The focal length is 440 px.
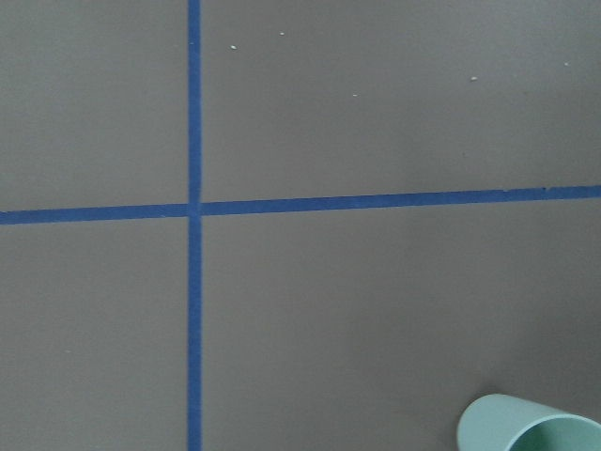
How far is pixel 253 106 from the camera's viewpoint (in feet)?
1.097

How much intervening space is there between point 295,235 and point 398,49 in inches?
6.60

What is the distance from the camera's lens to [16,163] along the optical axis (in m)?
0.325

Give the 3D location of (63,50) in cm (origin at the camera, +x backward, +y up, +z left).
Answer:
(-33.6, 13.7, 18.4)

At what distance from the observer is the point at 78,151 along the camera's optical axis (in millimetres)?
328

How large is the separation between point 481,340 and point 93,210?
300 mm

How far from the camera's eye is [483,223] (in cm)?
32.8

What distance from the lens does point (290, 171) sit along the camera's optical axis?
33.0 cm

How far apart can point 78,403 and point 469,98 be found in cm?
36.5

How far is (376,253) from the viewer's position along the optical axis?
1.063ft

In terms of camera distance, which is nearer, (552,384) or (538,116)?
(552,384)

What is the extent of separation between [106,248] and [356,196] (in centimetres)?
18.8

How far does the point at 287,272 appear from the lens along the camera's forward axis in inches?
12.64

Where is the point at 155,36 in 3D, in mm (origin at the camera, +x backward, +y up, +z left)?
(-339, 149, 113)

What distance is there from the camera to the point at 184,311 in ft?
1.035

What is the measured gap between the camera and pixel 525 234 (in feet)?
1.076

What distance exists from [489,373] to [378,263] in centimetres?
11.1

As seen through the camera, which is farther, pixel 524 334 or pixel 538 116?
pixel 538 116

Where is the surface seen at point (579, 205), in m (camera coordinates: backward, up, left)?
(-0.332, 0.017, -0.212)

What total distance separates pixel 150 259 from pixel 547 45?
1.150 feet
